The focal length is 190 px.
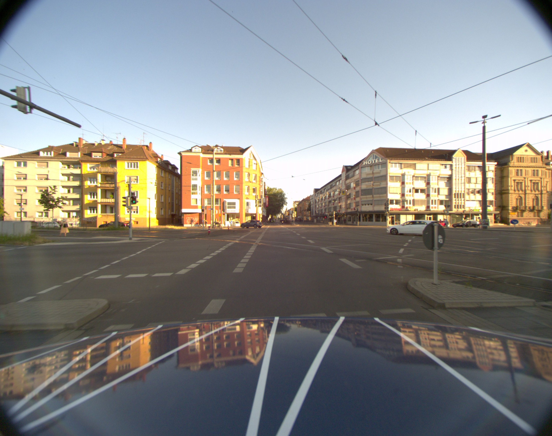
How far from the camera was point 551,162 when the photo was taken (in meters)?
56.2

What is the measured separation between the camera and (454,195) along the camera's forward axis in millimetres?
49050

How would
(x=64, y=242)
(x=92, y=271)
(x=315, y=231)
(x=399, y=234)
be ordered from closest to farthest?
(x=92, y=271) → (x=64, y=242) → (x=399, y=234) → (x=315, y=231)

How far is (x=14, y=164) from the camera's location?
139 feet

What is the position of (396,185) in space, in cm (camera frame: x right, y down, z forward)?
(2957, -859, 4799)

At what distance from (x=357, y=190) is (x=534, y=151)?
47701mm

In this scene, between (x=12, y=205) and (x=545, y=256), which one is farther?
(x=12, y=205)

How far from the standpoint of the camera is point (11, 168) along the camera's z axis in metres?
42.4

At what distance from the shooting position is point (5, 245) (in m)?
11.3

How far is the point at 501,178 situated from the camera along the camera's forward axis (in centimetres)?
5278

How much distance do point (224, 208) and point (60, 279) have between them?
4088 centimetres

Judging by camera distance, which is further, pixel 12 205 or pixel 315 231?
pixel 12 205

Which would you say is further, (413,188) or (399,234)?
(413,188)

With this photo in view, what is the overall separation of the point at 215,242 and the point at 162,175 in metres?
43.4

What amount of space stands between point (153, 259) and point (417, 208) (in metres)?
57.0

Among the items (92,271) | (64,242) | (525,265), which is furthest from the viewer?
(64,242)

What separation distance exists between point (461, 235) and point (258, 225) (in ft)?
83.7

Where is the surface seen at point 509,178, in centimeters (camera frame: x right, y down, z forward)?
(6172, -1106, 5137)

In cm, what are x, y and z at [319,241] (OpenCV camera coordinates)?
(309, 152, 1405)

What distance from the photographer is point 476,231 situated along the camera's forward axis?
74.1ft

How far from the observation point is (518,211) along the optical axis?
51594 mm

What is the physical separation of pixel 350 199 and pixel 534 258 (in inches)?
2145

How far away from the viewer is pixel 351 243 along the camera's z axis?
12578mm
